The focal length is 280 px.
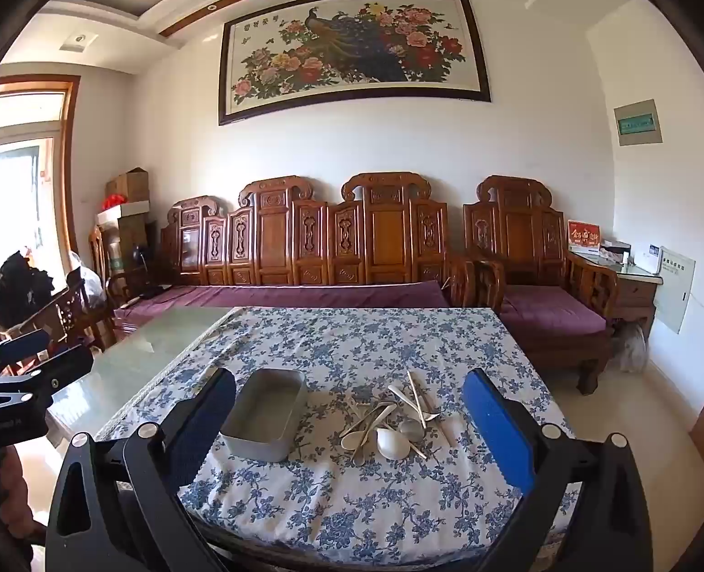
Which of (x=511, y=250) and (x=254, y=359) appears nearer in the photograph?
(x=254, y=359)

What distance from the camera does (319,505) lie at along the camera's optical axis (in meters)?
0.313

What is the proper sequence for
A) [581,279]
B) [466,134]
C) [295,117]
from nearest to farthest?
[581,279] → [466,134] → [295,117]

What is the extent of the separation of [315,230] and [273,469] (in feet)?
4.748

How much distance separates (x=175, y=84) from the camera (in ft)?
5.035

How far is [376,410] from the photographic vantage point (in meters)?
0.518

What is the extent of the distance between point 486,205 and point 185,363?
1.671 meters

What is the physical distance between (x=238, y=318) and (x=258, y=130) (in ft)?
4.420

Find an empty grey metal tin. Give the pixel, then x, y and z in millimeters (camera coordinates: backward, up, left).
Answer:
[264,415], at (-507, -262, 177)

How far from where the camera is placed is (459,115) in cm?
139.6

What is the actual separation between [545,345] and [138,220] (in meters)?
2.755

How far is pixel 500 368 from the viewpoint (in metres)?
0.602

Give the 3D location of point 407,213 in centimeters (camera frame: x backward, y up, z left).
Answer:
(-157.0, 42.5, -32.3)

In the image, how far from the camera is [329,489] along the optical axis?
34.2cm

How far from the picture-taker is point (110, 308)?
1410mm

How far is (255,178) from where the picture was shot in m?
1.716

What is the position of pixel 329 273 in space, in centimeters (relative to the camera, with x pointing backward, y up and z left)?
(-167.5, 7.5, 13.2)

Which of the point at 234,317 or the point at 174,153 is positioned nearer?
the point at 234,317
